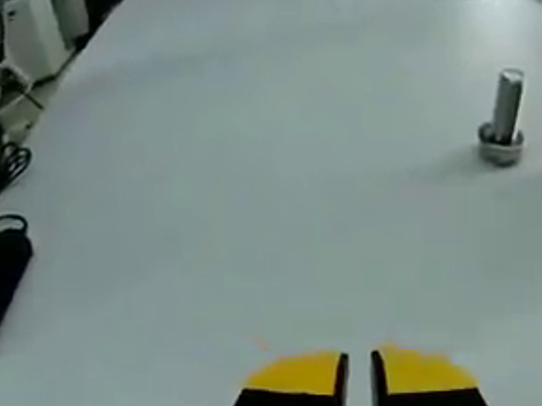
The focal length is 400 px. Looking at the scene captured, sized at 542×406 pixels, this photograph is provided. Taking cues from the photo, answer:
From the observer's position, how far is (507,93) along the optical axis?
21.9 centimetres

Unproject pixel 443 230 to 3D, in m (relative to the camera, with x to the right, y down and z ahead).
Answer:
(0.103, 0.018, 0.225)

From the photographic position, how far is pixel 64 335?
8.78 inches

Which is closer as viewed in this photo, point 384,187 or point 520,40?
point 384,187

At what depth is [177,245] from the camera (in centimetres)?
26.0

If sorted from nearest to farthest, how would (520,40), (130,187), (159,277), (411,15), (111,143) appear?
(159,277) → (130,187) → (111,143) → (520,40) → (411,15)

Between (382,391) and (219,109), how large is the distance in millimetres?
333

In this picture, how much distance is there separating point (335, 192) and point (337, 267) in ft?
0.207

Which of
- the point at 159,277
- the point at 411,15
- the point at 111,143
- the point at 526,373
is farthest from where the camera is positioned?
the point at 411,15

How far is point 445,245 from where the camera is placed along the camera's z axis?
21.7 centimetres

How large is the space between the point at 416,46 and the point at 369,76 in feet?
0.324

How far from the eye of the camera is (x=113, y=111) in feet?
1.399

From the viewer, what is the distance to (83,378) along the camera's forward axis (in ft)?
0.652

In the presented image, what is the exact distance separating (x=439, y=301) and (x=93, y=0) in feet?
14.075

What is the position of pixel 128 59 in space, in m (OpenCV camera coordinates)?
(-0.225, -0.211, 0.554)

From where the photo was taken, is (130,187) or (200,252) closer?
(200,252)

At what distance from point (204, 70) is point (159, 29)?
10.33 inches

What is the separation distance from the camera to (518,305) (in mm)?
176

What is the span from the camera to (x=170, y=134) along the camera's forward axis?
14.31 inches

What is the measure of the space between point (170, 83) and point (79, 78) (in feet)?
0.688

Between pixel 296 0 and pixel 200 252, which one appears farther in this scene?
pixel 296 0

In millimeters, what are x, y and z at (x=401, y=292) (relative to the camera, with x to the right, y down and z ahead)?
(69, 49, 202)

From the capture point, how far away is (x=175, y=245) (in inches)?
10.25
